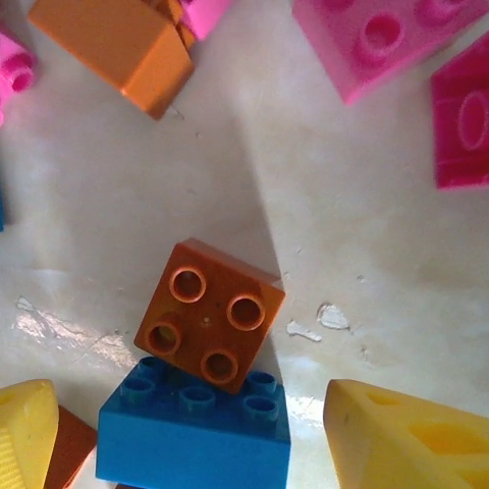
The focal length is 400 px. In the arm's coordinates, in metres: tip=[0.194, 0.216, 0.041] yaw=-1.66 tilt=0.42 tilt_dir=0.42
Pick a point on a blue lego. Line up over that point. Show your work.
Blue lego: pixel (173, 432)
Where the gripper would land: (199, 382)
Error right in the image ≈ -0.005 m
Error up in the image ≈ -0.009 m
Image right, in the arm's axes = (cos(yaw), sin(yaw)) = (cos(-1.66), sin(-1.66)) = (-0.089, -0.996)
Image up, in the arm's axes = (-sin(yaw), cos(yaw)) = (0.996, -0.089)
Move = error right × image right + error up × image up = -0.005 × (-0.089, -0.996) + (-0.009) × (0.996, -0.089) = (-0.009, 0.006) m
Target = tip + move = (0.194, 0.216) + (-0.009, 0.006) = (0.185, 0.222) m
Length of the move = √((-0.009)² + 0.006²) = 0.011 m
Already lined up (within 0.02 m)? 0.011 < 0.02, so yes
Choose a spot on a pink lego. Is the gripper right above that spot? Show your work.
Pink lego: pixel (364, 40)
Where the gripper would land: (199, 382)
Error right in the image ≈ 0.037 m
Error up in the image ≈ 0.081 m
Image right, in the arm's axes = (cos(yaw), sin(yaw)) = (cos(-1.66), sin(-1.66)) = (-0.089, -0.996)
Image up, in the arm's axes = (-sin(yaw), cos(yaw)) = (0.996, -0.089)
Move = error right × image right + error up × image up = 0.037 × (-0.089, -0.996) + 0.081 × (0.996, -0.089) = (0.077, -0.044) m
Target = tip + move = (0.194, 0.216) + (0.077, -0.044) = (0.271, 0.172) m
Length of the move = √(0.077² + (-0.044)²) = 0.089 m
Lined up (within 0.02 m)? 0.089 ≥ 0.02, so no
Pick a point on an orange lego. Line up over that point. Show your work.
Orange lego: pixel (214, 306)
Where the gripper would land: (199, 382)
Error right in the image ≈ 0.003 m
Error up in the image ≈ 0.018 m
Image right, in the arm's axes = (cos(yaw), sin(yaw)) = (cos(-1.66), sin(-1.66)) = (-0.089, -0.996)
Image up, in the arm's axes = (-sin(yaw), cos(yaw)) = (0.996, -0.089)
Move = error right × image right + error up × image up = 0.003 × (-0.089, -0.996) + 0.018 × (0.996, -0.089) = (0.018, -0.005) m
Target = tip + move = (0.194, 0.216) + (0.018, -0.005) = (0.212, 0.211) m
Length of the move = √(0.018² + (-0.005)²) = 0.019 m
Already lined up (within 0.02 m)? 0.019 < 0.02, so yes
